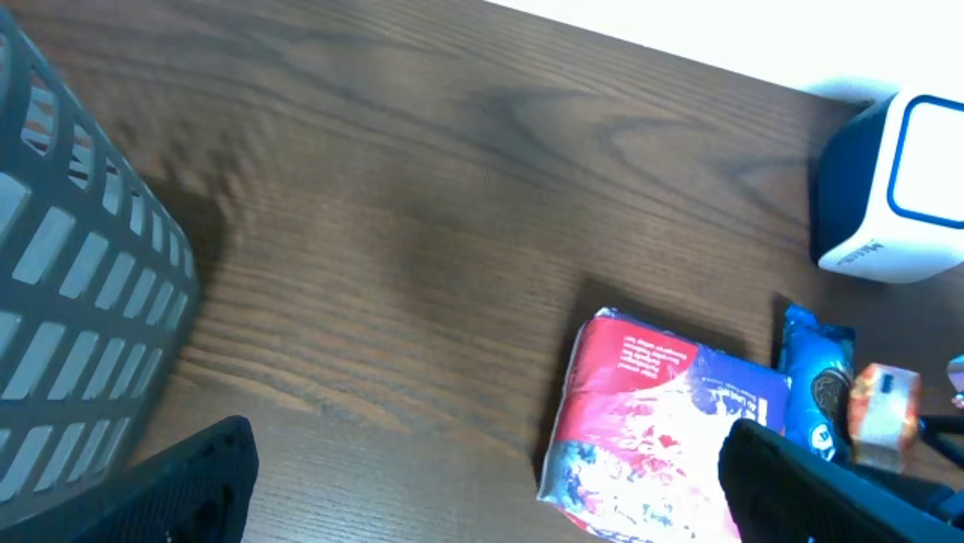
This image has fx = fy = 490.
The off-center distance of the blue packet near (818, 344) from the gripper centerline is two hundred thirty-seven millimetres right.
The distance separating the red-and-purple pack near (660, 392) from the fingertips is two hundred fifteen millimetres.
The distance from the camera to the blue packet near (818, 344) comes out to three hundred forty-six millimetres.
